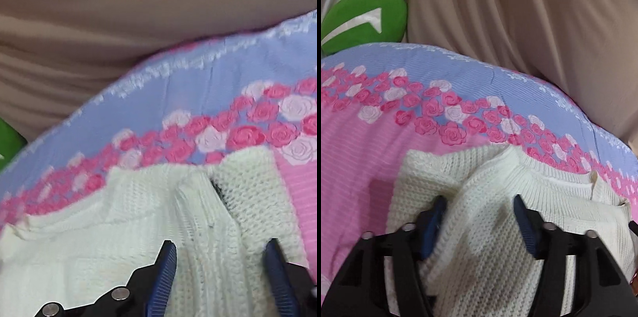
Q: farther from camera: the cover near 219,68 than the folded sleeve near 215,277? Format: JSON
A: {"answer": true}
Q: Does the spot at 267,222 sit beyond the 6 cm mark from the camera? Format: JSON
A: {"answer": true}
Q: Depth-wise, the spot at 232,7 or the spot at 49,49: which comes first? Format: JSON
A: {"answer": "spot at 232,7"}
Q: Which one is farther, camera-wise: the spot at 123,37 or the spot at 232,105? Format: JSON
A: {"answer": "spot at 123,37"}
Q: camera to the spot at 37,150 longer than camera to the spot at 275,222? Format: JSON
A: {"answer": true}
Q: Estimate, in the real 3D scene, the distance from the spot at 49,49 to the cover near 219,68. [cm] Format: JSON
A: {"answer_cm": 38.8}
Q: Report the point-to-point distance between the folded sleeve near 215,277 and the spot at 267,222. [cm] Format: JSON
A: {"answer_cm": 4.0}
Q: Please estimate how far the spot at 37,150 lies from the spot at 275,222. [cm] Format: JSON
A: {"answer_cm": 52.0}
